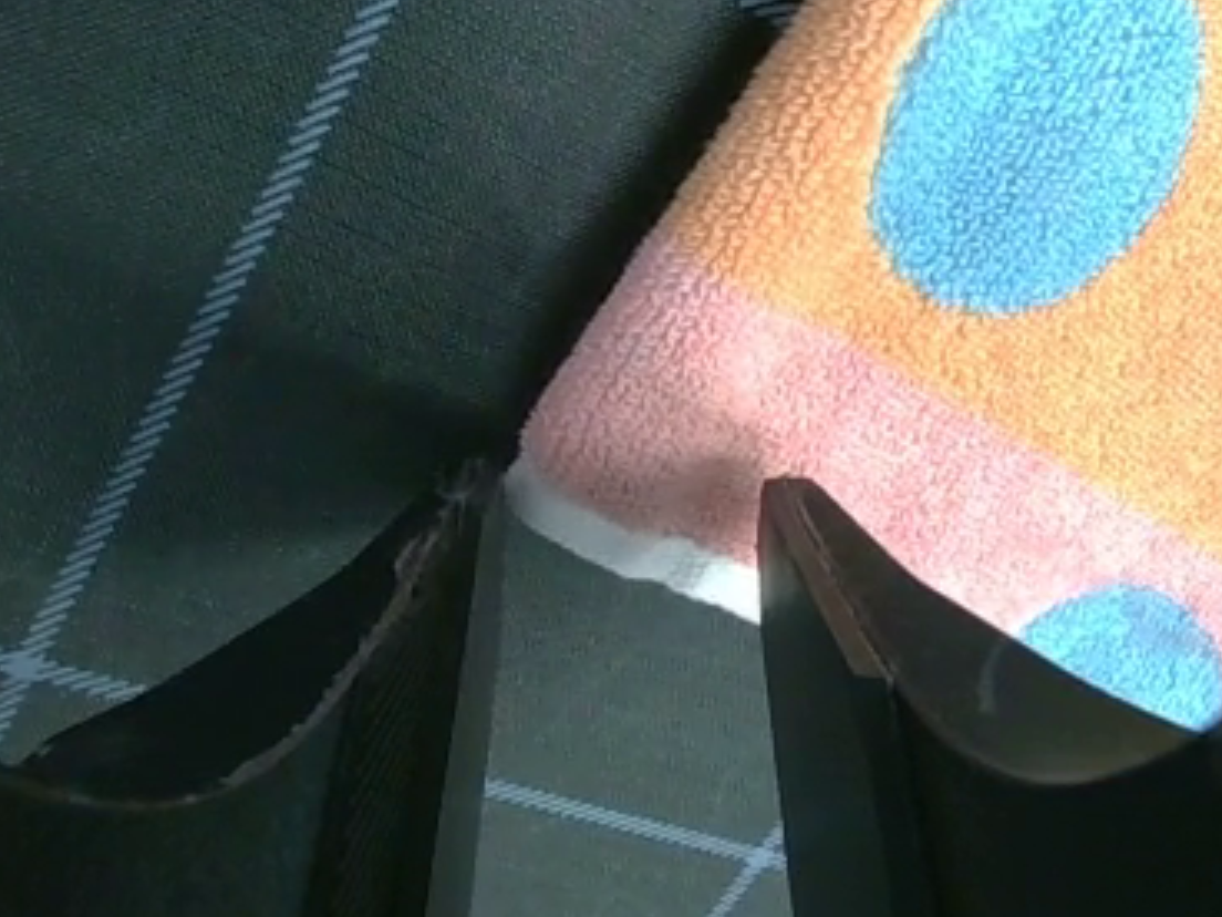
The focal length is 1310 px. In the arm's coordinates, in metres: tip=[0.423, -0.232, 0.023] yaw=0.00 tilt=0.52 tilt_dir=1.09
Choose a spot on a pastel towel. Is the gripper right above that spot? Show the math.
Pastel towel: at (1197, 227)
Spot straight below the gripper: (628, 492)
Error right in the picture ≈ 0.070 m
Error up in the picture ≈ 0.026 m
Picture right, in the arm's axes = (cos(yaw), sin(yaw)) = (cos(0.00), sin(0.00)) = (1.000, 0.000)
Picture up, in the arm's axes = (-sin(yaw), cos(yaw)) = (0.000, 1.000)
Move = error right × picture right + error up × picture up = 0.070 × (1.000, 0.000) + 0.026 × (0.000, 1.000) = (0.070, 0.026) m
Target = tip + move = (0.423, -0.232) + (0.070, 0.026) = (0.493, -0.206) m
Distance to move = √(0.070² + 0.026²) = 0.075 m
Lined up (within 0.02 m)? 0.075 ≥ 0.02, so no
